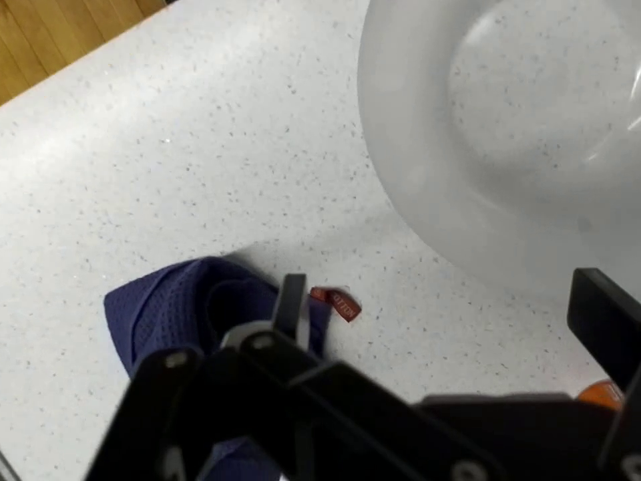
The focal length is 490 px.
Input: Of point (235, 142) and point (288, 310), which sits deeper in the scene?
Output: Point (235, 142).
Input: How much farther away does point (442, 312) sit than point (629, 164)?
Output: 2.1 inches.
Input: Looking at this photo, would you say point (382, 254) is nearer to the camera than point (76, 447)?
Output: Yes.
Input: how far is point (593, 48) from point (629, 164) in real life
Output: 2.7 inches.
